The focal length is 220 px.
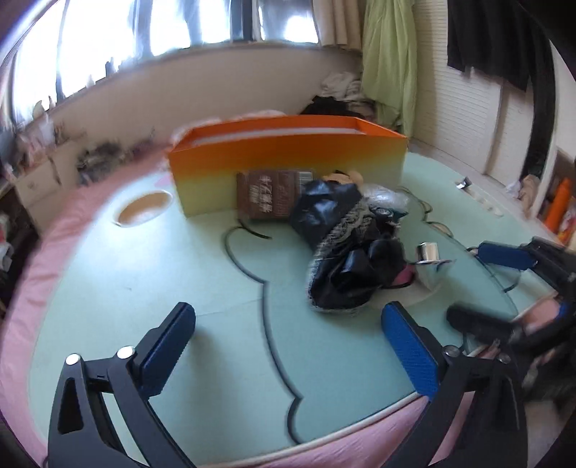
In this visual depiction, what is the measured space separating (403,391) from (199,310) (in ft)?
0.40

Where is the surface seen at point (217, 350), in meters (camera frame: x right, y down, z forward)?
(-0.036, 0.056, 0.102)

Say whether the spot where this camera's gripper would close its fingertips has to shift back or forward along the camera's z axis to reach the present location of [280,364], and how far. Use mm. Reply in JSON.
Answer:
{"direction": "back", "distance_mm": 34}

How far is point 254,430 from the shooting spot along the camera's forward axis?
70 mm

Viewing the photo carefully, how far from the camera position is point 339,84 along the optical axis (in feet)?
3.62

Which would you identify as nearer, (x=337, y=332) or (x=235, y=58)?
(x=337, y=332)

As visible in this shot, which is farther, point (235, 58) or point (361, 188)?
point (235, 58)

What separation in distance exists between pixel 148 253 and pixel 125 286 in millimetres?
39

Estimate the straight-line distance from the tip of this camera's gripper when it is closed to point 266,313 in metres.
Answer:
0.02

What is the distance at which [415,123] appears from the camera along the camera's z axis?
93.2 centimetres

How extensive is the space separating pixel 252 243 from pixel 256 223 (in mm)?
26

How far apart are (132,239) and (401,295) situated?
232mm

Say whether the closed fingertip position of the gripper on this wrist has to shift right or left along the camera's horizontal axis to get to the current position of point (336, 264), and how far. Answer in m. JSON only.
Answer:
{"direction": "right", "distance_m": 0.026}

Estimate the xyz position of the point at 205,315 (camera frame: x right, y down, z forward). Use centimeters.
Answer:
(-4.7, 4.3, 11.9)

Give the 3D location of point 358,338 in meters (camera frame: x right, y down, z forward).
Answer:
(0.038, 0.051, 0.106)

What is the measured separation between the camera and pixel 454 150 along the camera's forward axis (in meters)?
0.77

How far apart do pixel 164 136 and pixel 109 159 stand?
0.37 meters

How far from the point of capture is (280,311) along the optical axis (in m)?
0.12

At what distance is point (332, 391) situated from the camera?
0.08m

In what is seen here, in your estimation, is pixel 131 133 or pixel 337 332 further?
pixel 131 133

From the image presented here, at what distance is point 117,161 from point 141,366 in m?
1.36

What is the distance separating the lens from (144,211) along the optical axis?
0.22 meters

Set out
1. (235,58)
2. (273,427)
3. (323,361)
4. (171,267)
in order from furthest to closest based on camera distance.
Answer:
1. (235,58)
2. (171,267)
3. (323,361)
4. (273,427)

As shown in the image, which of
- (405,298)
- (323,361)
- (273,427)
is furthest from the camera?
(405,298)

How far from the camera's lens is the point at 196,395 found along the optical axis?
0.08 meters

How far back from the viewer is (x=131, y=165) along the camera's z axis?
3.092 feet

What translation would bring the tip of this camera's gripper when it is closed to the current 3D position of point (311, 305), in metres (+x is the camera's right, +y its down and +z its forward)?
(0.015, 0.002, -0.007)
